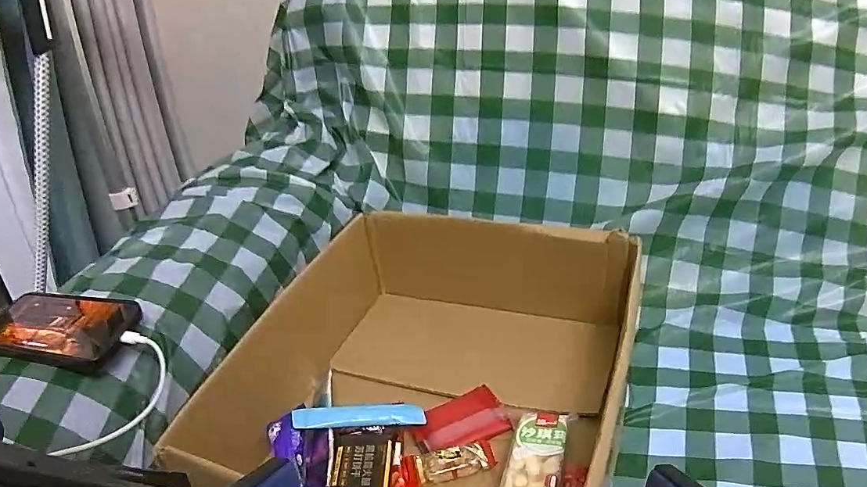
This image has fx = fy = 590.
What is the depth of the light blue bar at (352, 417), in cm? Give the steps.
Real size ≈ 11.2 cm
Endpoints: (290, 419), (425, 415)
Apparent size = √((425 − 290)² + (419 − 415)²) = 135 px
Distance from the camera = focal length × real size ÷ apparent size = 590 × 11.2 ÷ 135 = 48.9 cm
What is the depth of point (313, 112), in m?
0.716
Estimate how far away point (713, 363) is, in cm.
56.5
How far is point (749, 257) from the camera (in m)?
0.618
